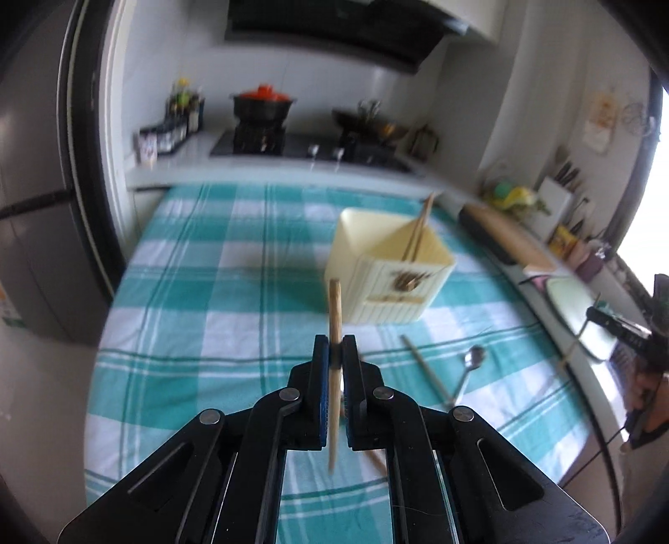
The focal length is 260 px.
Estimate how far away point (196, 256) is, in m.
0.416
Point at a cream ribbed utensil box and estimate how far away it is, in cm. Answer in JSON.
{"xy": [384, 288], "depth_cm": 33.6}
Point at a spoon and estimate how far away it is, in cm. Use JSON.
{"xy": [475, 357], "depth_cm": 36.1}
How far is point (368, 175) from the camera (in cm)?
75.9
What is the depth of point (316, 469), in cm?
21.9
